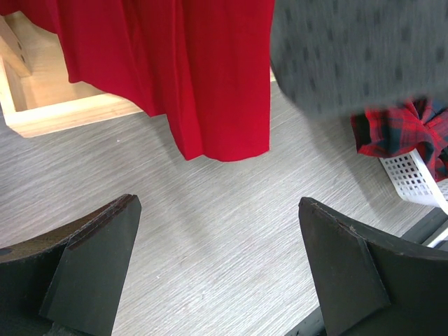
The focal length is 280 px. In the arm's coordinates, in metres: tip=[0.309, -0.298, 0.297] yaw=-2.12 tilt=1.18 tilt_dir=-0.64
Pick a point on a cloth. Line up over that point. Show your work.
Cloth: at (187, 59)
Where the gripper would land: (179, 234)
Gap right in the image ≈ -0.016 m, ignoring height (the point only appears right of the landing spot because of the viewpoint)
Gap up in the image ≈ 0.134 m
Image right, in the arm's axes = (cos(yaw), sin(yaw)) = (cos(-2.12), sin(-2.12)) = (-0.522, -0.853)
Image up, in the arm's axes = (-sin(yaw), cos(yaw)) = (0.853, -0.522)
Move = gap right × image right + gap up × image up = -0.016 × (-0.522, -0.853) + 0.134 × (0.853, -0.522) = (0.123, -0.056) m
Target = tip + move = (0.309, -0.298) + (0.123, -0.056) = (0.432, -0.354) m
Length of the move = √(0.123² + (-0.056)²) = 0.135 m
Lined up already (within 0.02 m)? 0.135 ≥ 0.02, so no
